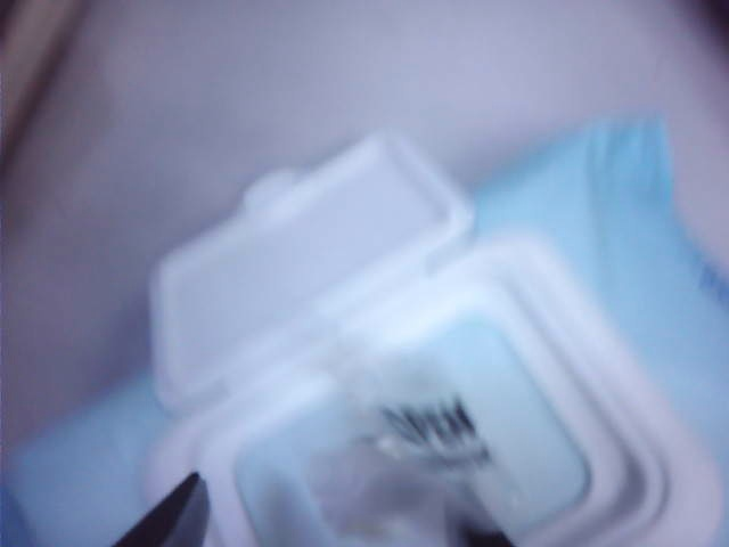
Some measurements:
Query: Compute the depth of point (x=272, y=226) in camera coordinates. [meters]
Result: 0.156 m or so.
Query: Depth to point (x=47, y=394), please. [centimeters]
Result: It's roughly 18.6 cm from the lens.
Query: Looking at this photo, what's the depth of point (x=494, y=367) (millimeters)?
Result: Estimated at 118 mm.
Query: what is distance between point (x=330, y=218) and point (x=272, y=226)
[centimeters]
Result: 1.9 cm
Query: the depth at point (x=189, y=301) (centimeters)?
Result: Roughly 14.8 cm from the viewpoint.
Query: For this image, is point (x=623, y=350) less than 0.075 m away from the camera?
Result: no
